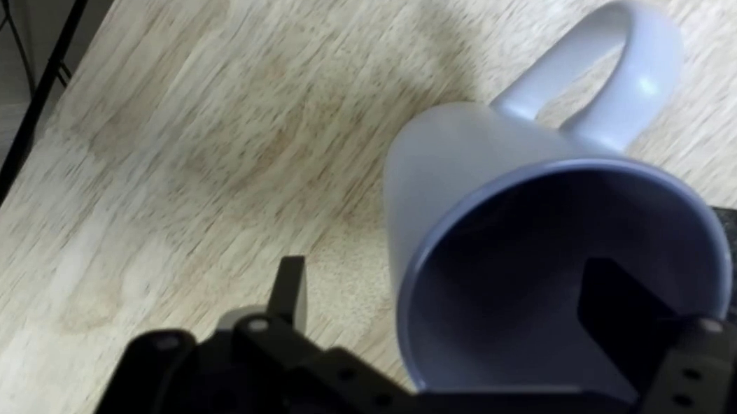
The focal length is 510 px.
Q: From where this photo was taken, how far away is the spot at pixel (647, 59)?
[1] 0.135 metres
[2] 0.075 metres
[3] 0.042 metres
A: 1
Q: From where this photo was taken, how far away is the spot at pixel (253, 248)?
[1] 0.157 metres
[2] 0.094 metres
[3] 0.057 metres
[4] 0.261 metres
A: 4
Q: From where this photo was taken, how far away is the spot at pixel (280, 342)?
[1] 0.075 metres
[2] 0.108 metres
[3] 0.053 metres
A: 2
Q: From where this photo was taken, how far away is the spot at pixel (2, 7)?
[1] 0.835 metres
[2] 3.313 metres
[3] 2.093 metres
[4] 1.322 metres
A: 1
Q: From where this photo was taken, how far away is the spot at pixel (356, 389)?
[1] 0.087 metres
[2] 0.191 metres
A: 1
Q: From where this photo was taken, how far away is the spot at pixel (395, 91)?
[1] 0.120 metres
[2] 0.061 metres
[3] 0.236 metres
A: 3
